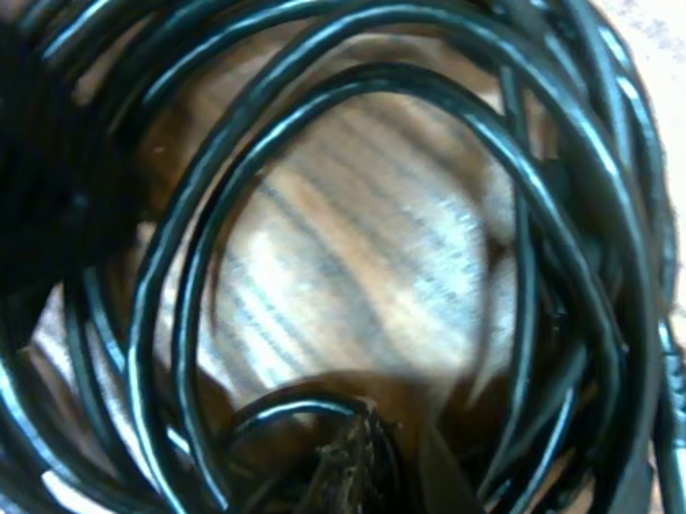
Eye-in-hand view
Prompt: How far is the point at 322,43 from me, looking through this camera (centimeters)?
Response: 9.2 cm

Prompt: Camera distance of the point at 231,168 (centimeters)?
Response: 10.0 cm

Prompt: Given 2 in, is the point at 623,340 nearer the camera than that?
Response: no

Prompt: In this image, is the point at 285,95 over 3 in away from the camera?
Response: yes

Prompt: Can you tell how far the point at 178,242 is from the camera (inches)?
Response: 3.9 in

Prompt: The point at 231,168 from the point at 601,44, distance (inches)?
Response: 2.7 in

